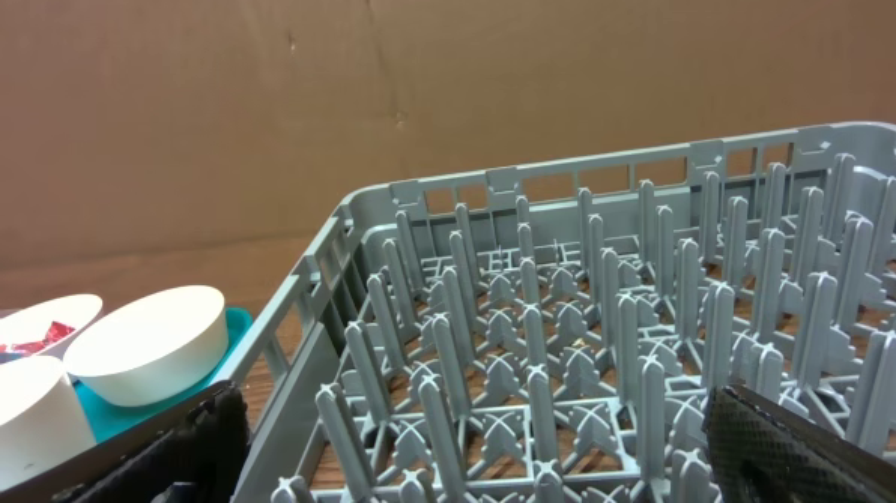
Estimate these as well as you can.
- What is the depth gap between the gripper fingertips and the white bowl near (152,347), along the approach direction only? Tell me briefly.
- 23.3 cm along the approach axis.
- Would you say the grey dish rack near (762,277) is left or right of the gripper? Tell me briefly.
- Right for the grey dish rack.
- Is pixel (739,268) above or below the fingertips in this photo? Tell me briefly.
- In the photo, pixel (739,268) is above the fingertips.
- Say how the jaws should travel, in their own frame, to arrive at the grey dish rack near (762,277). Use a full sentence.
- Move 18.9 cm to the right, 9.1 cm down and 21.1 cm forward.
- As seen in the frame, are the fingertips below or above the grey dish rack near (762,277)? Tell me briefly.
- The fingertips appear below the grey dish rack near (762,277) in the frame.
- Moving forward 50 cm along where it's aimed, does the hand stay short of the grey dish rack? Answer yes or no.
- no
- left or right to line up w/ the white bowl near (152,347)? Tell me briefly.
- That's left.
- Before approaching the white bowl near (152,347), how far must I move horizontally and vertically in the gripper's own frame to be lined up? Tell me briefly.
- Shift 25.6 cm to the left and 17.0 cm down.
